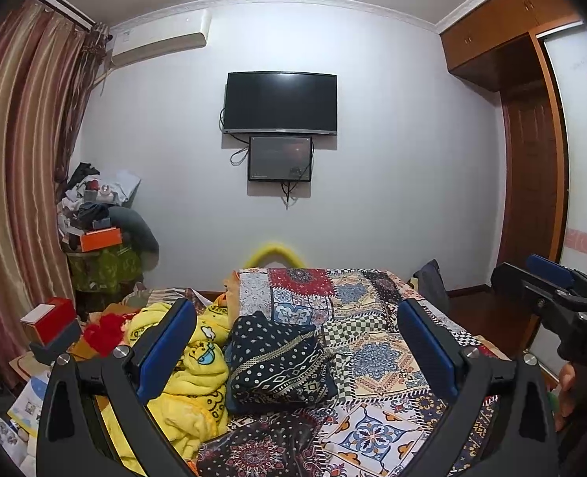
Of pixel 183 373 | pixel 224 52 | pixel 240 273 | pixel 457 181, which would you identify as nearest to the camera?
pixel 183 373

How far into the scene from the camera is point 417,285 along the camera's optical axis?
159.4 cm

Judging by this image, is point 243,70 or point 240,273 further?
point 243,70

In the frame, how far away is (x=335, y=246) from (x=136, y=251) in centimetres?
142.0

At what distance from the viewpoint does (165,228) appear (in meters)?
1.53

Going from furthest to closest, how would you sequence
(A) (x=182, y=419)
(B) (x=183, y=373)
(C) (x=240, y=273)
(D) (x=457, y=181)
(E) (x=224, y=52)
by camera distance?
(D) (x=457, y=181), (E) (x=224, y=52), (C) (x=240, y=273), (B) (x=183, y=373), (A) (x=182, y=419)

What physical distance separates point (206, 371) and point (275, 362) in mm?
151

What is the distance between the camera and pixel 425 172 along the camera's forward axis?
157.1 centimetres

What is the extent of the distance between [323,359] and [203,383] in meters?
0.26

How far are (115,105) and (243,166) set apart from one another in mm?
1228

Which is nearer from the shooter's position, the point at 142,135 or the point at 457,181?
the point at 142,135

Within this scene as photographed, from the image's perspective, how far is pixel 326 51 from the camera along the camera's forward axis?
4.330 feet

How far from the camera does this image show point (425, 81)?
140.5cm

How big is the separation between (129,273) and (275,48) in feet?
6.02

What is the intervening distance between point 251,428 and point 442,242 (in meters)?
1.91

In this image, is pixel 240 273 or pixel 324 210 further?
pixel 324 210

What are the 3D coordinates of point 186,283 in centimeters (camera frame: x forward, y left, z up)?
(162.6, 78.4, -33.1)

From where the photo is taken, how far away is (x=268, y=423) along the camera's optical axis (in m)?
0.37

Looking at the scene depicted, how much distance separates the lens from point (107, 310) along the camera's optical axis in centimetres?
68.1

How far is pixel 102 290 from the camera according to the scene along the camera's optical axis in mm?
1123

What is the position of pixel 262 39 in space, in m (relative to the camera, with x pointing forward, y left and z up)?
(1.266, 0.226, 1.402)

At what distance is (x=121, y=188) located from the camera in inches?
51.60

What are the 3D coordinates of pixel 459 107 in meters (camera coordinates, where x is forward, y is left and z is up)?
(1.468, -1.410, 1.099)
